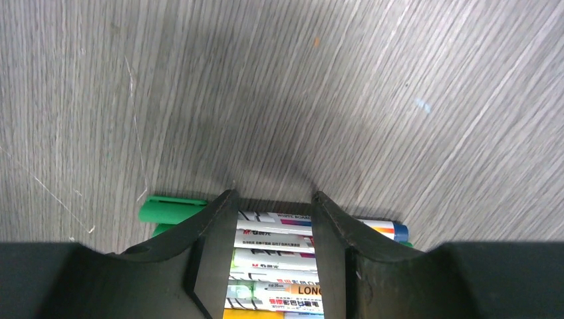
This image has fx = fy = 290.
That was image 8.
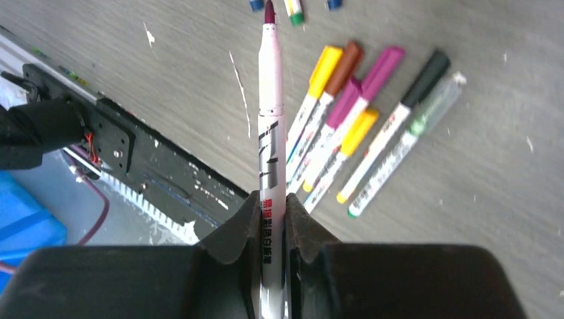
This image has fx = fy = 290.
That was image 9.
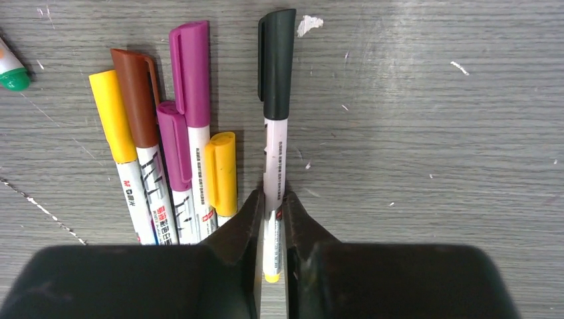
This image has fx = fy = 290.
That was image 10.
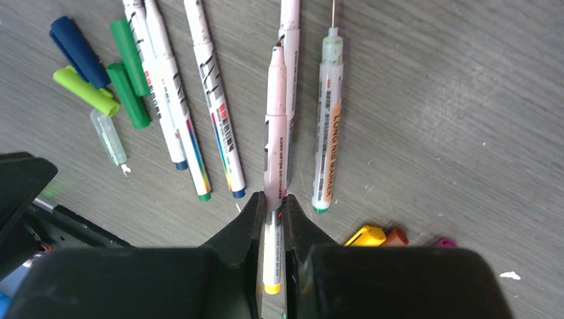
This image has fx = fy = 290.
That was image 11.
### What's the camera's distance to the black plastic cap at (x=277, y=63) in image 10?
Depth: 4.3 in.

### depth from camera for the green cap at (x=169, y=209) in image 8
I'd say 6.2 in.

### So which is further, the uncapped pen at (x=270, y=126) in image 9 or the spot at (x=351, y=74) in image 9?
The spot at (x=351, y=74) in image 9 is the more distant one.

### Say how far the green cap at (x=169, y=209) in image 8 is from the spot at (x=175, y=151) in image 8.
The distance is about 1.3 in.

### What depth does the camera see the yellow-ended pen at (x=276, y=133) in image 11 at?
Around 5.0 in.

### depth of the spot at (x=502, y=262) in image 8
Somewhere near 1.3 in.

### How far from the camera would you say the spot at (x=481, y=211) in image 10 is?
5.9 in, roughly.

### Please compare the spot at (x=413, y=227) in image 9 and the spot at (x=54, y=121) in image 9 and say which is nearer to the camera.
I'd say the spot at (x=413, y=227) in image 9.

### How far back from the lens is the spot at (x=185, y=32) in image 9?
It's roughly 10.7 in from the lens.

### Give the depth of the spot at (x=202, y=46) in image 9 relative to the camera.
The camera is 10.6 in from the spot at (x=202, y=46) in image 9.

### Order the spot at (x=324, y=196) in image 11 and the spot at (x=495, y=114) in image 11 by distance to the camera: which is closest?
It's the spot at (x=495, y=114) in image 11.

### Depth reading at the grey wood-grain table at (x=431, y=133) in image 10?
I'd say 5.2 in.

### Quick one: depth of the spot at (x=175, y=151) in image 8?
5.8 in, roughly.

